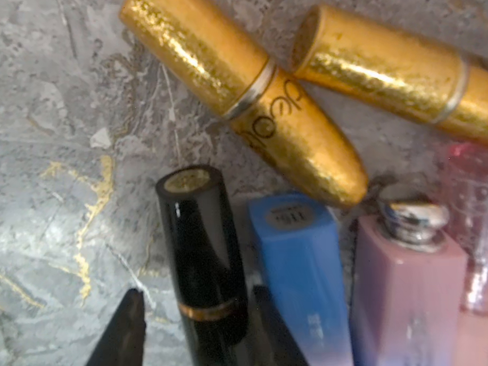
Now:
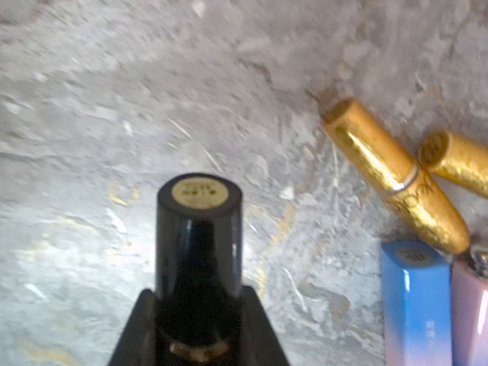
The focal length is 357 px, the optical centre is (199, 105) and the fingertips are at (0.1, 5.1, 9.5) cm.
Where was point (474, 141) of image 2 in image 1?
[369, 20]
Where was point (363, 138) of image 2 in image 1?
[170, 21]
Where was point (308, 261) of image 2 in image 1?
[148, 237]
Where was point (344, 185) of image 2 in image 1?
[184, 117]
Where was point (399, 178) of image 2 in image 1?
[238, 87]
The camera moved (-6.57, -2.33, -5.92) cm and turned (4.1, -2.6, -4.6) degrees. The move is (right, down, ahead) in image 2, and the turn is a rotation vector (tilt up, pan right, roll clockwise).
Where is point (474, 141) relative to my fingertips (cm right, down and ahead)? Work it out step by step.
In image 1: (369, 20)
Lens distortion: small
With the camera's turn undone = (369, 20) rotated by (-4.1, 2.6, 4.6) degrees = (392, 60)
Disparity in x = 392 − 474 = -82 px
Pixels from centre = 392 − 199 = 193 px
Depth = (focal length × move right − pixels from centre × move ahead) / disparity = (357 × (-6.57) − 193 × (-5.92)) / (-82) = (-2345.49 − (-1142.56)) / (-82) = -1202.93 / (-82) = 14.7 cm
Right of the camera = (x − centre x) × depth / focal length = (474 − 199) × 14.7 / 357 = 11.3 cm
Down from the camera = (y − centre y) × depth / focal length = (141 − 105) × 14.7 / 357 = 1.5 cm
Offset = (right, down, depth) − fingertips = (11.3, 1.5, 14.7) − (0.1, 5.1, 9.5) = (11.2, -3.6, 5.2) cm
If I closed now, would that point be between the fingertips? no
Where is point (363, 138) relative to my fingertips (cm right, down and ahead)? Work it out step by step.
In image 1: (170, 21)
Lens distortion: small
With the camera's turn undone = (170, 21) rotated by (-4.1, 2.6, 4.6) degrees = (192, 46)
Disparity in x = 192 − 363 = -171 px
Pixels from centre = 192 − 199 = -7 px
Depth = (focal length × move right − pixels from centre × move ahead) / disparity = (357 × (-6.57) − (-7) × (-5.92)) / (-171) = (-2345.49 − 41.44) / (-171) = -2386.93 / (-171) = 14.0 cm
Right of the camera = (x − centre x) × depth / focal length = (363 − 199) × 14.0 / 357 = 6.4 cm
Down from the camera = (y − centre y) × depth / focal length = (138 − 105) × 14.0 / 357 = 1.3 cm
Offset = (right, down, depth) − fingertips = (6.4, 1.3, 14.0) − (0.1, 5.1, 9.5) = (6.3, -3.8, 4.5) cm
If I closed now, would that point be between the fingertips? no
